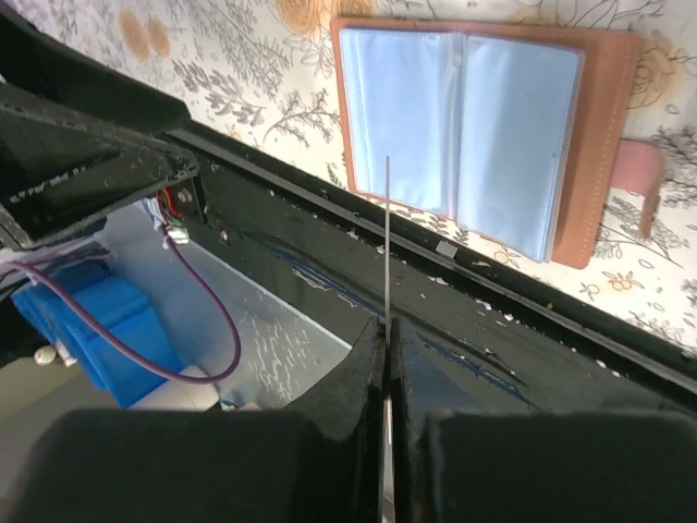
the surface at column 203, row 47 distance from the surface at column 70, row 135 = 182 mm
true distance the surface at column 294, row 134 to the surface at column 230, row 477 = 322 mm
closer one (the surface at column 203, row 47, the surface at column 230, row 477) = the surface at column 230, row 477
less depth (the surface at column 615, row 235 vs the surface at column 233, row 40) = the surface at column 615, row 235
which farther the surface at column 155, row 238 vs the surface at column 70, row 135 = the surface at column 155, row 238
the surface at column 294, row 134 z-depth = 335 mm
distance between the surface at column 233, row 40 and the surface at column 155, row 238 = 364 mm
